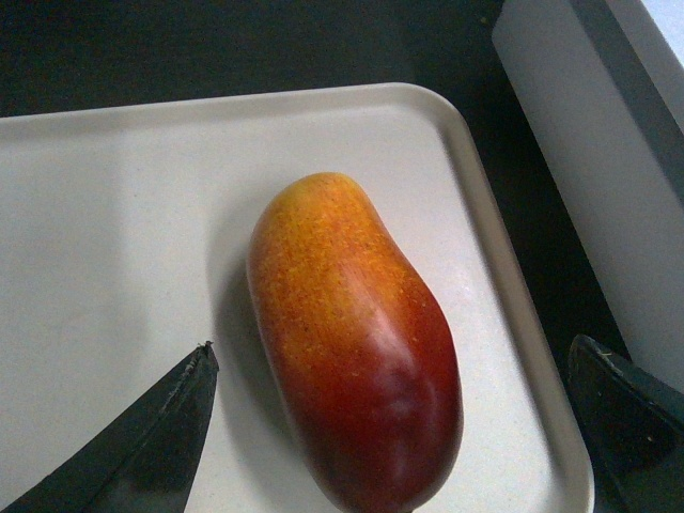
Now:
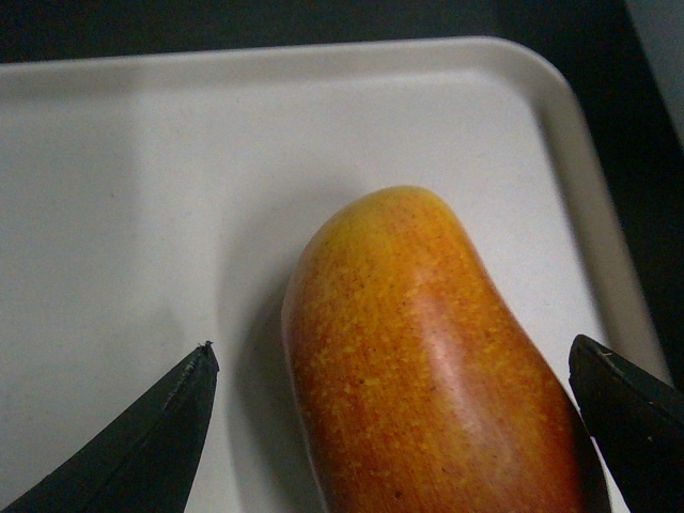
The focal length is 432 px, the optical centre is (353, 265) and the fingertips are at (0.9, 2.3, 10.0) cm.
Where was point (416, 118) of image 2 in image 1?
[350, 137]
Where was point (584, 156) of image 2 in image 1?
[470, 157]
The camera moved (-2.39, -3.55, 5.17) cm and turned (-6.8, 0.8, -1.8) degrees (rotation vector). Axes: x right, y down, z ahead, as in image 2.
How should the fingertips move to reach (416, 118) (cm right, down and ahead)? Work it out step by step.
Same point in image 1: (350, 137)
Lens distortion: small
Corrected for the turn = (350, 137) rotated by (6.8, -0.8, 1.8) degrees = (349, 79)
Disparity in x = 349 - 416 = -67 px
Pixels from centre = 349 - 353 = -4 px
Depth = (focal length * move right - pixels from centre * move ahead) / disparity = (432 * (-2.39) - (-4) * 5.17) / (-67) = (-1032.48 - (-20.68)) / (-67) = -1011.8 / (-67) = 15.1 cm
Right of the camera = (x - centre x) * depth / focal length = (416 - 353) * 15.1 / 432 = 2.2 cm
Down from the camera = (y - centre y) * depth / focal length = (118 - 265) * 15.1 / 432 = -5.1 cm
Offset = (right, down, depth) - fingertips = (2.2, -5.1, 15.1) - (0.9, 2.3, 10.0) = (1.3, -7.4, 5.1) cm
Would the fingertips close on that exact spot? no
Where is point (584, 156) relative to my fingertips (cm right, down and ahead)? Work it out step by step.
Same point in image 1: (470, 157)
Lens distortion: small
Corrected for the turn = (470, 157) rotated by (6.8, -0.8, 1.8) degrees = (472, 105)
Disparity in x = 472 - 584 = -112 px
Pixels from centre = 472 - 353 = 119 px
Depth = (focal length * move right - pixels from centre * move ahead) / disparity = (432 * (-2.39) - 119 * 5.17) / (-112) = (-1032.48 - 615.23) / (-112) = -1647.71 / (-112) = 14.7 cm
Right of the camera = (x - centre x) * depth / focal length = (584 - 353) * 14.7 / 432 = 7.9 cm
Down from the camera = (y - centre y) * depth / focal length = (156 - 265) * 14.7 / 432 = -3.7 cm
Offset = (right, down, depth) - fingertips = (7.9, -3.7, 14.7) - (0.9, 2.3, 10.0) = (7.0, -6.0, 4.7) cm
Would the fingertips close on that exact spot? no
